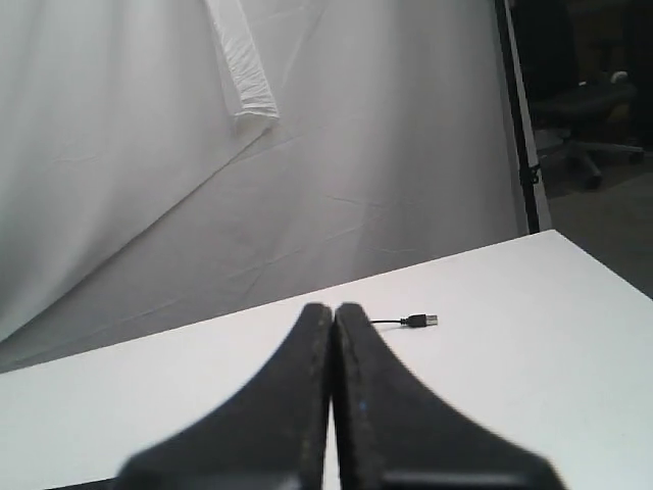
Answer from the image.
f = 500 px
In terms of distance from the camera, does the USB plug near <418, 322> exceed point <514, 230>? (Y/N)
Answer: N
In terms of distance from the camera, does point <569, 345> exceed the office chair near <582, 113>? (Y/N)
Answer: N
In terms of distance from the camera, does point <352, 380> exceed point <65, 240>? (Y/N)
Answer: N
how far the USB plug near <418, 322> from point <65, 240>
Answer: 0.832 meters
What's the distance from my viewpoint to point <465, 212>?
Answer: 1.049 meters
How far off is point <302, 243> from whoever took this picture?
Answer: 1.075 meters
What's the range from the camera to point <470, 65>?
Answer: 0.961 meters
